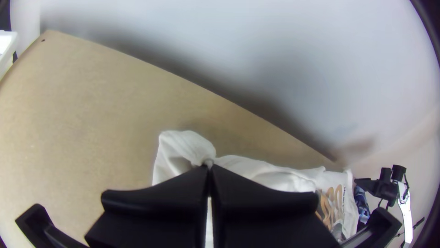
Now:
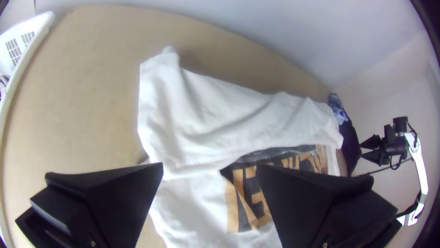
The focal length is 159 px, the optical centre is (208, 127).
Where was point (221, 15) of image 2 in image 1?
[266, 84]
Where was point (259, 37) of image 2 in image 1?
[301, 117]
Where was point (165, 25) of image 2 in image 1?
[191, 121]
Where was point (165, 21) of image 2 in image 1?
[192, 110]
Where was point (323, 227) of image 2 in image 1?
on the gripper
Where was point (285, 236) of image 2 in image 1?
on the gripper
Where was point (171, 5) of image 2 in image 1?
[201, 56]
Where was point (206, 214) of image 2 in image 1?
out of view
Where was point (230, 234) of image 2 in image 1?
out of view
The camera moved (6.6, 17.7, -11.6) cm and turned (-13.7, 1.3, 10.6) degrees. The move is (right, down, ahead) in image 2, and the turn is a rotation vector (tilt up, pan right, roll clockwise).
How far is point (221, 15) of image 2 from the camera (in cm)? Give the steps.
Match in image 1: (266, 84)
Lens distortion: too large to triangulate
Depth by eye ≈ 46.8 cm
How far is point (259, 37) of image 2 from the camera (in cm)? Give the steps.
Match in image 1: (301, 117)
Lens distortion: too large to triangulate
Depth by eye ≈ 56.0 cm
